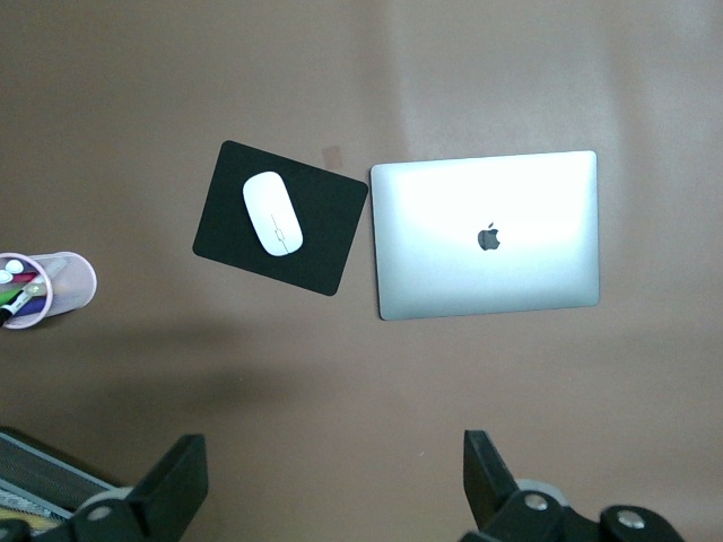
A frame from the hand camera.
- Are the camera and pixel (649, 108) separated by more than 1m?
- No.
